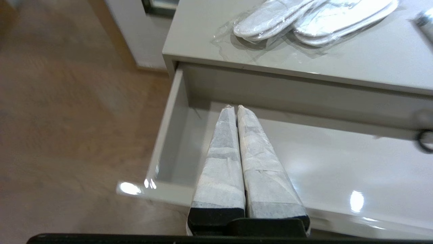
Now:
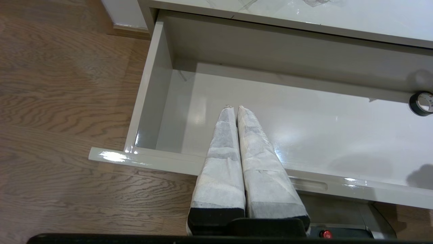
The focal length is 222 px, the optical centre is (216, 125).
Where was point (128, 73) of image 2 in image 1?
[147, 107]
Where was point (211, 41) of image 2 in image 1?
[224, 85]
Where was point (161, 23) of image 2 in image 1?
[180, 71]
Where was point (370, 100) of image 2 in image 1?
[376, 137]
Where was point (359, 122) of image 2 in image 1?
[366, 159]
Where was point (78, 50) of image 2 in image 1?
[104, 86]
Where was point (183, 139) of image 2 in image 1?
[197, 172]
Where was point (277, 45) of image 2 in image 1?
[283, 89]
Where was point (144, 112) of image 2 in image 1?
[163, 148]
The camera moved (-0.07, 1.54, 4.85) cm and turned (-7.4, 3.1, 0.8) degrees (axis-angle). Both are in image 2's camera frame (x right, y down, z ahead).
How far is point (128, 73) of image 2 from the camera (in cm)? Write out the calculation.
In image 1: (147, 107)
Lens distortion: small
Corrected for the turn = (147, 107) rotated by (7.4, -3.1, -0.8) degrees = (132, 78)
Shift in y = 78 - 73 = 5 px, too small to triangulate
Estimated depth ≈ 103.2 cm
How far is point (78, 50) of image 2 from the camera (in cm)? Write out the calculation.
In image 1: (104, 86)
Lens distortion: small
Corrected for the turn = (104, 86) rotated by (7.4, -3.1, -0.8) degrees = (84, 56)
Shift in x = 84 - 78 = 6 px, too small to triangulate
Estimated depth ≈ 105.7 cm
